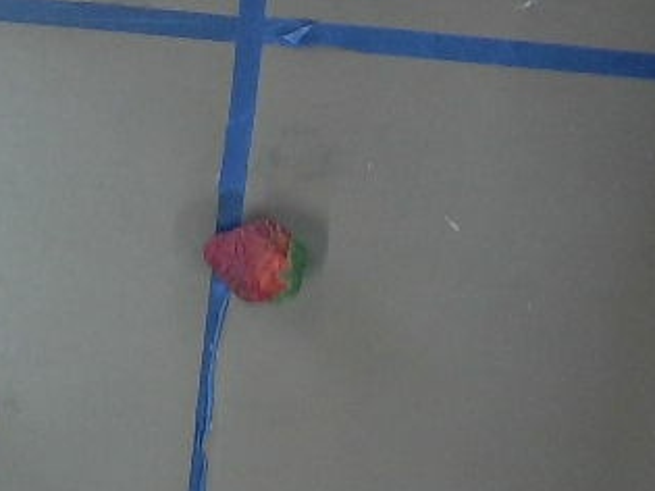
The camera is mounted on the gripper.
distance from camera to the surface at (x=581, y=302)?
16.1 in.
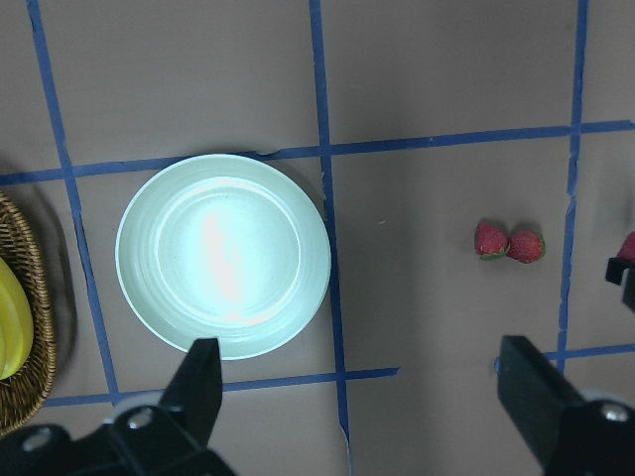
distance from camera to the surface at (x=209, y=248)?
17.5 in.
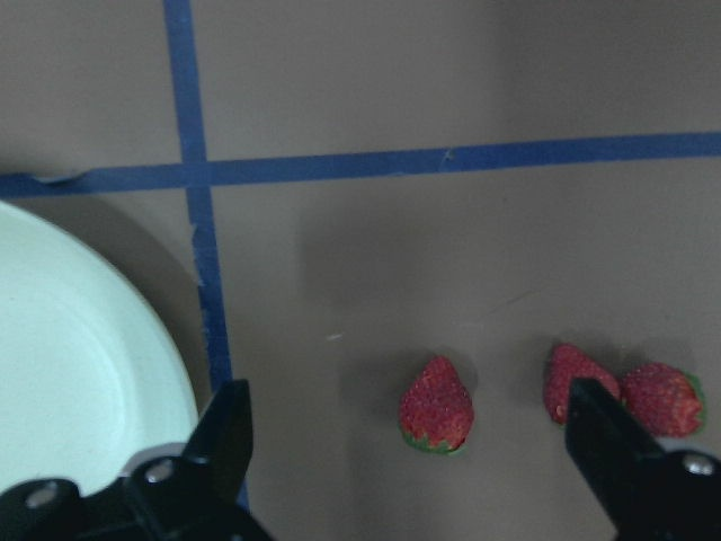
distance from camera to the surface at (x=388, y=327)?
8.9 in.
